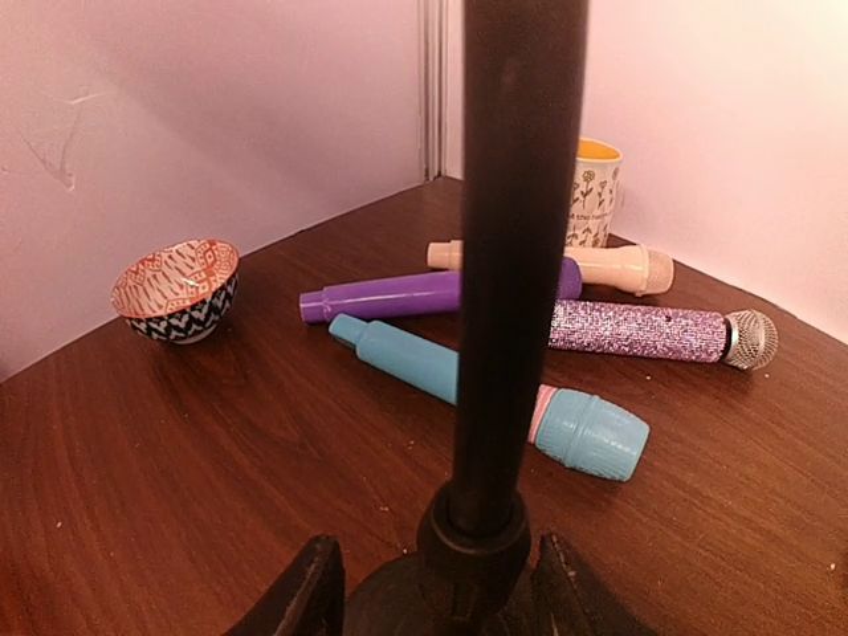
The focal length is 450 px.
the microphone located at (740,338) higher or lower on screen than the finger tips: Higher
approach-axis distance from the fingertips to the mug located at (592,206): 34 cm
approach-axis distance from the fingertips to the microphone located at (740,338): 20 cm
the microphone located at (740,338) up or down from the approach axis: Down
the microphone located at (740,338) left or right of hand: Right
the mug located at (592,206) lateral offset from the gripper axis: Right: 15 cm
